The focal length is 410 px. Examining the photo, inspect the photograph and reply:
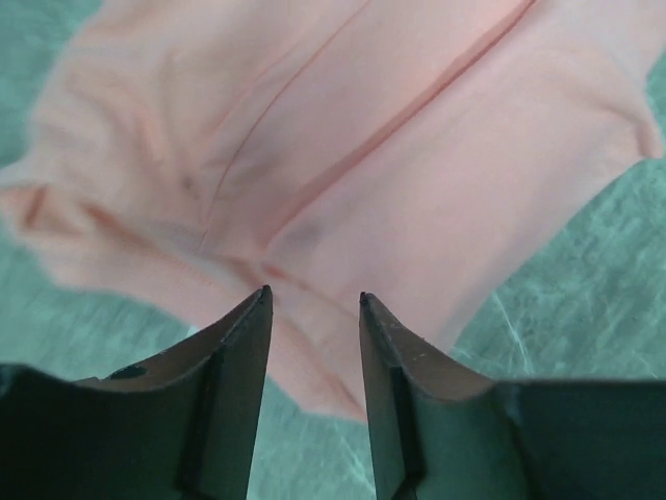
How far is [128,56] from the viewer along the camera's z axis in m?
0.170

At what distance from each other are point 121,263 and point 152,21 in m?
0.108

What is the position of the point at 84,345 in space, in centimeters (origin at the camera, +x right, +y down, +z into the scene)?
(-12.5, 4.7, 20.4)

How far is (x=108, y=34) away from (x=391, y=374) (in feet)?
0.583

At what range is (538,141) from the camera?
0.220 metres

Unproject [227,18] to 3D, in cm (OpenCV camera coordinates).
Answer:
(-4.5, -10.1, 17.3)

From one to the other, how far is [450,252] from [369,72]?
0.347ft

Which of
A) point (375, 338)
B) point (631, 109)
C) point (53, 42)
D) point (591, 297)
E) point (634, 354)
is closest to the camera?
point (375, 338)

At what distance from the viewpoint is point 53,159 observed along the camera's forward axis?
0.176 m

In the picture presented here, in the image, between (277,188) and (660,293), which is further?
(660,293)

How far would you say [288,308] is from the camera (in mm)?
220

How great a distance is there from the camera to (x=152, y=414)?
0.052 metres

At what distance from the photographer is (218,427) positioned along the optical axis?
8.1cm

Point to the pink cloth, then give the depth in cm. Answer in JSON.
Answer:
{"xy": [416, 155], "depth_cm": 20.9}

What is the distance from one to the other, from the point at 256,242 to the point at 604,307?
0.761ft

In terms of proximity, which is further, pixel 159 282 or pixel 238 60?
pixel 159 282

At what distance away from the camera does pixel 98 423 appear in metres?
0.046

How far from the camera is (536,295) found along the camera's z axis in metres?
0.253
